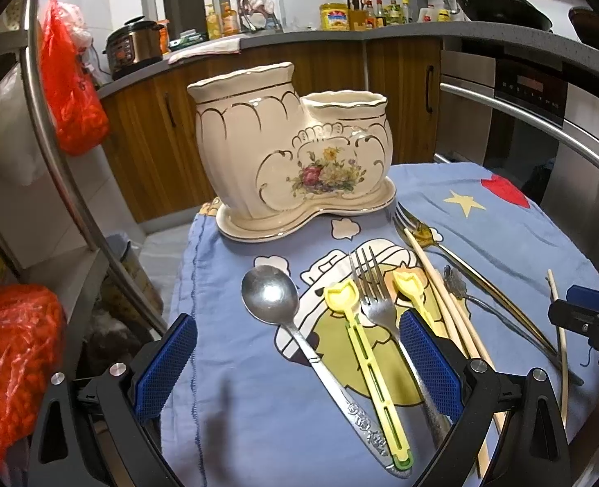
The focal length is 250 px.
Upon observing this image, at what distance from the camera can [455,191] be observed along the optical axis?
0.267m

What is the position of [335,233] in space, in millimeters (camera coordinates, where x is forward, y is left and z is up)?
(235, -33, 9)

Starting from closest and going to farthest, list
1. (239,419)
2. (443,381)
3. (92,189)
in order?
(443,381) → (239,419) → (92,189)

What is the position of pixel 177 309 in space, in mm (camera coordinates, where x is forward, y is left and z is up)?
(186, 101, -54)

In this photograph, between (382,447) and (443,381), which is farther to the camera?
(382,447)

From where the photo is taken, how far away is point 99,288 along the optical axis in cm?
32.0

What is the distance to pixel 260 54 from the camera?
2.492 feet

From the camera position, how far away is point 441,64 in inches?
18.67

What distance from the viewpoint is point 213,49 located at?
0.682 meters

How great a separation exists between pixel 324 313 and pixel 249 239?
87 millimetres

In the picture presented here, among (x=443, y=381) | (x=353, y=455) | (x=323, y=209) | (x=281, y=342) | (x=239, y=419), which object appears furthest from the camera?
(x=323, y=209)

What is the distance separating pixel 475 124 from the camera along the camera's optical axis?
45.5 cm

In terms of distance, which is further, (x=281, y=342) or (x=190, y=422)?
(x=281, y=342)

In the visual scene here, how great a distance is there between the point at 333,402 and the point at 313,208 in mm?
162

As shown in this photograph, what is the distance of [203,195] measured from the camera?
43.57 inches

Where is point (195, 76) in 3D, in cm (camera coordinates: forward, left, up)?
(75.5, 39.8, 64.0)

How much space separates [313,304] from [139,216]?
121.7 cm

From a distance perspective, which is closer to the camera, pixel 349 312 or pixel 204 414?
pixel 204 414

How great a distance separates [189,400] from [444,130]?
30.95 inches

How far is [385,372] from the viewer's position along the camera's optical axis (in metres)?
0.134

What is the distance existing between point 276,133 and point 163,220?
117.4cm

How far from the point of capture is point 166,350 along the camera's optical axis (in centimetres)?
7.9

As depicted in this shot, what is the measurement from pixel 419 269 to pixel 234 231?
6.37 inches
